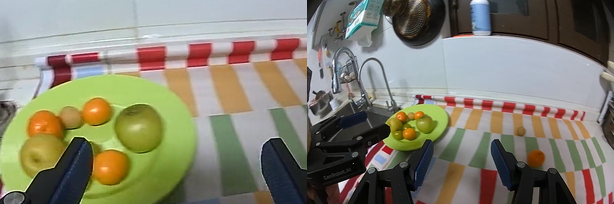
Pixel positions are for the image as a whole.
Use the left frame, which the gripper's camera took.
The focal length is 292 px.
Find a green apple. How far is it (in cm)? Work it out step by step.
Location: (138, 128)
Edge pixels: (130, 106), (149, 151)
Span in pixels = sqrt((149 - 130)^2 + (151 - 106)^2) = 49 px
Physical span ≈ 5.0 cm
Distance = focal length * physical span / span in pixels = 292 * 5.0 / 49 = 29.8 cm
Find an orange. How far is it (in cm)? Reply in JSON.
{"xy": [110, 166], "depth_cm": 25.3}
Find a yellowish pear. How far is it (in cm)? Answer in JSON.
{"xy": [40, 156], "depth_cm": 24.2}
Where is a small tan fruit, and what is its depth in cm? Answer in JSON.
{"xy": [70, 116], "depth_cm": 31.9}
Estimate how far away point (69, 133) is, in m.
0.32
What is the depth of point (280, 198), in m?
0.09
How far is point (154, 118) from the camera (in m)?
0.29
